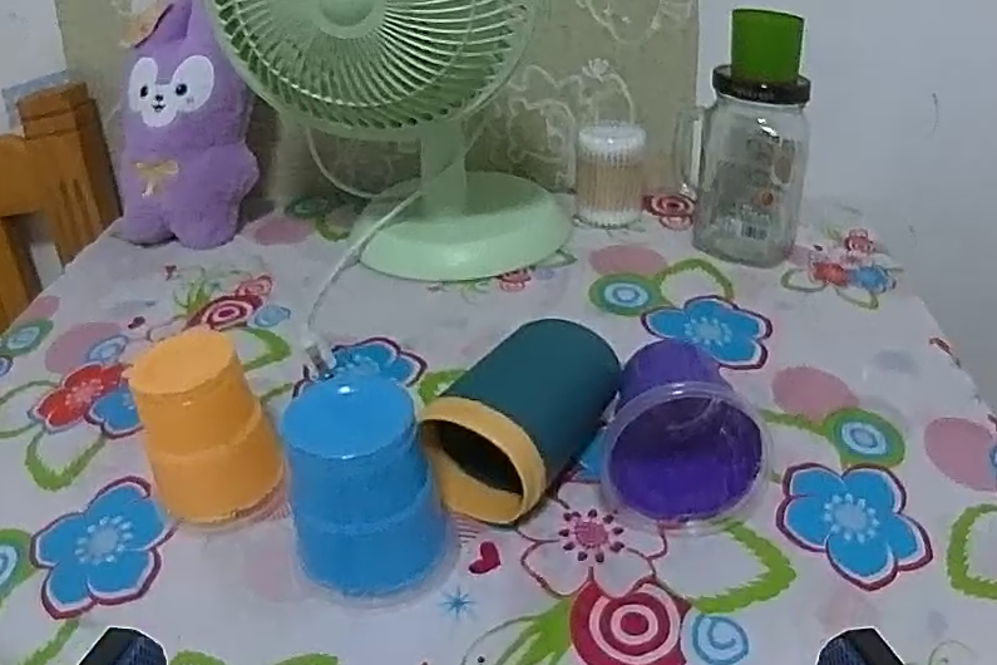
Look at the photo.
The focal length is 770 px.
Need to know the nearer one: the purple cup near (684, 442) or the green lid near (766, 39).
purple cup
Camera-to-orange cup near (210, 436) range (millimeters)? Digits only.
330
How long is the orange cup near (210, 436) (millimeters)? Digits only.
90
